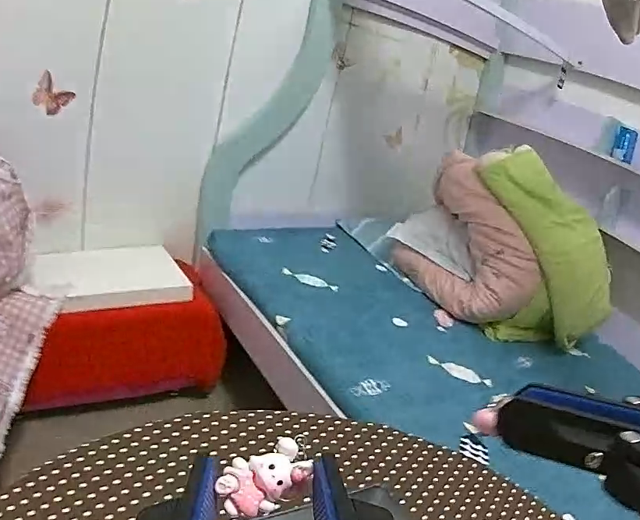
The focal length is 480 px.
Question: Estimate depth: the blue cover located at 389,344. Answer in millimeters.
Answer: 1153mm

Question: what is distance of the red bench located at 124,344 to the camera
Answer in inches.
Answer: 47in

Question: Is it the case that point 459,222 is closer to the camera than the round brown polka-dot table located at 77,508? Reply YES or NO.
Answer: NO

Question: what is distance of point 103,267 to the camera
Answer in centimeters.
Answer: 128cm

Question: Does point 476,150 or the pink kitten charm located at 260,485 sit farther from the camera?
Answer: point 476,150

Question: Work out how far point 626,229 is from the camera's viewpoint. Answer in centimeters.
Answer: 143cm

